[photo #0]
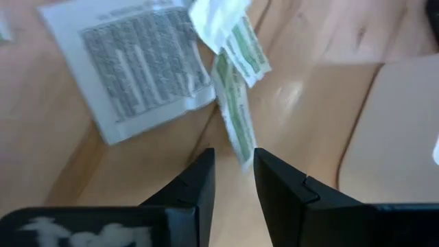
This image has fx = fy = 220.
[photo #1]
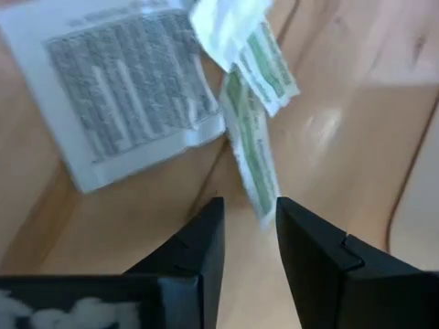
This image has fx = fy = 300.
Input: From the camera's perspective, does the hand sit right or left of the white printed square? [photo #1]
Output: Right
